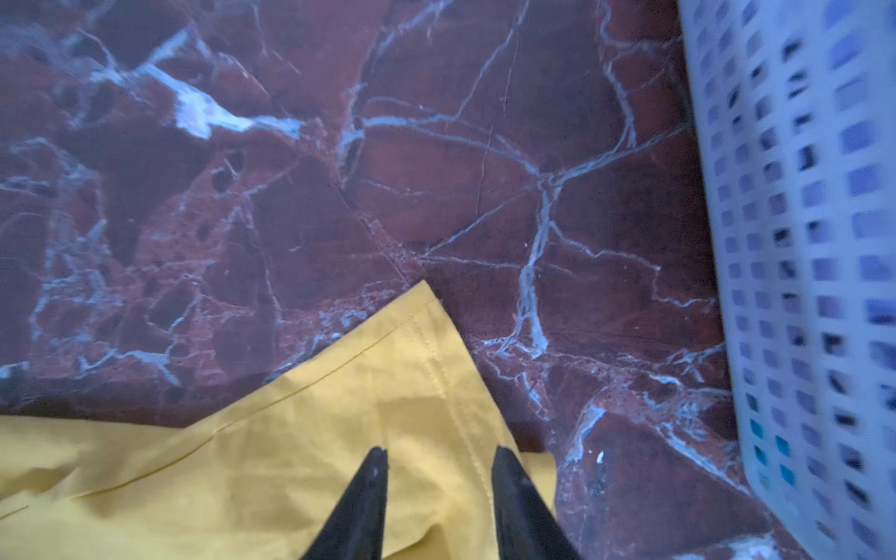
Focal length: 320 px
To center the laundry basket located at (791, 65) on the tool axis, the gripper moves four inches to the right and four inches up.
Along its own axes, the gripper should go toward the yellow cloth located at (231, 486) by four inches to the left and two inches down.
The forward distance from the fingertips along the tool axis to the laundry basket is two inches.
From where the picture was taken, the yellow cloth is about six inches away.
